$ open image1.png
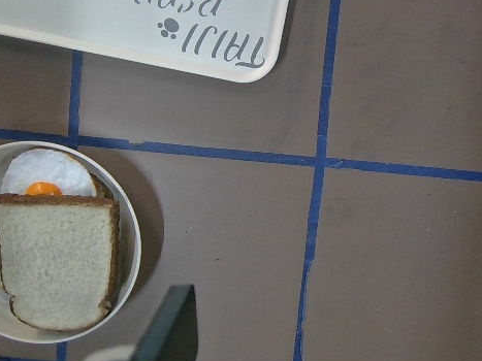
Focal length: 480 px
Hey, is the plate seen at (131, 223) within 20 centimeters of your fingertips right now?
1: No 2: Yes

1: No

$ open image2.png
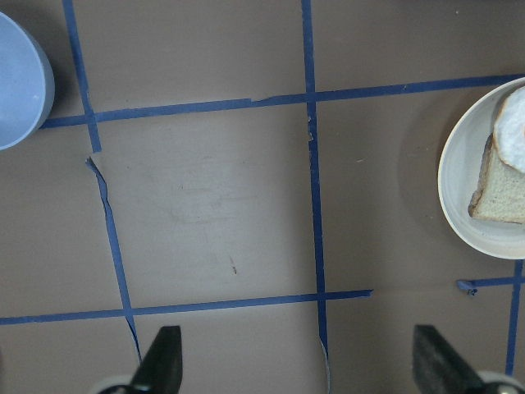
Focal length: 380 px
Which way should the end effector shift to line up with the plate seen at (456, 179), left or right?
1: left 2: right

2: right

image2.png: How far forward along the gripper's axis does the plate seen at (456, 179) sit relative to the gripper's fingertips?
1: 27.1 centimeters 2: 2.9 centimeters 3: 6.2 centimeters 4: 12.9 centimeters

1: 27.1 centimeters

